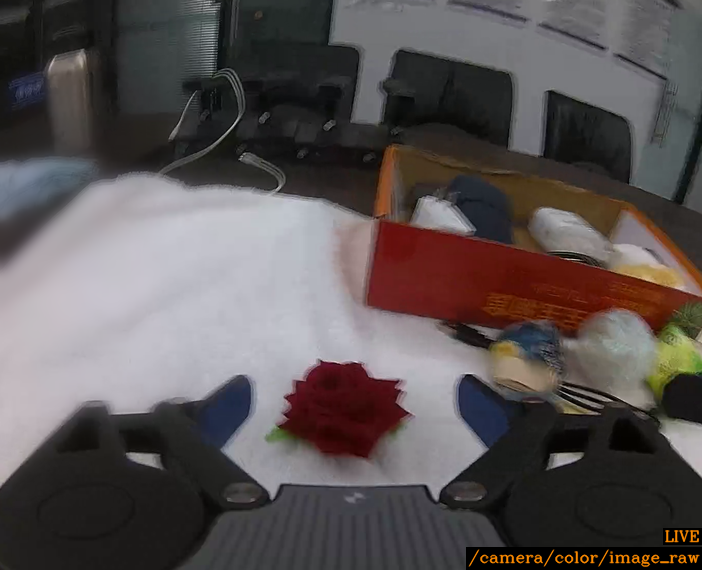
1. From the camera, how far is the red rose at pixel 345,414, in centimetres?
16.8 cm
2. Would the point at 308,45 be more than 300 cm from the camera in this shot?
No
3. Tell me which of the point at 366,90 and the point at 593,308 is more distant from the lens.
The point at 366,90
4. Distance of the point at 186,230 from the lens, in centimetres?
33.6 cm
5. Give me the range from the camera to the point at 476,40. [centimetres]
218.5 cm
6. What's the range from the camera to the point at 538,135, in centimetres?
248.0 cm
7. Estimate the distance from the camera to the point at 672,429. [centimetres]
19.4 cm
